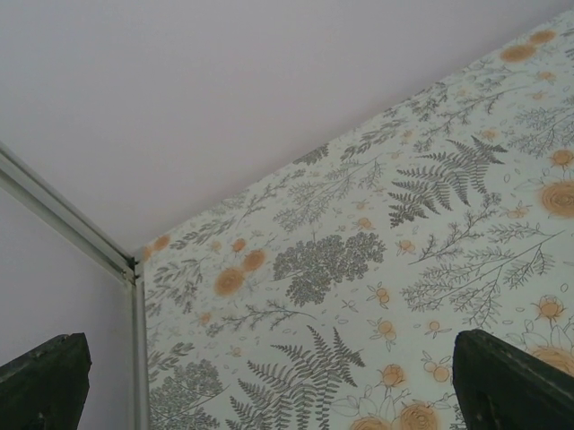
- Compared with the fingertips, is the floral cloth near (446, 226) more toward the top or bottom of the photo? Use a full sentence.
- The floral cloth near (446, 226) is nearer the top of the photo than the fingertips.
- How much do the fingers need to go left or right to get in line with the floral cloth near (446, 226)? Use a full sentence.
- Lining my fingers up with the floral cloth takes a sideways move of 18.6 cm to the right.
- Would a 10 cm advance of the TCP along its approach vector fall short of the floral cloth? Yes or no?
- Yes.
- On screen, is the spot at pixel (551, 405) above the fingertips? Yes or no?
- No.
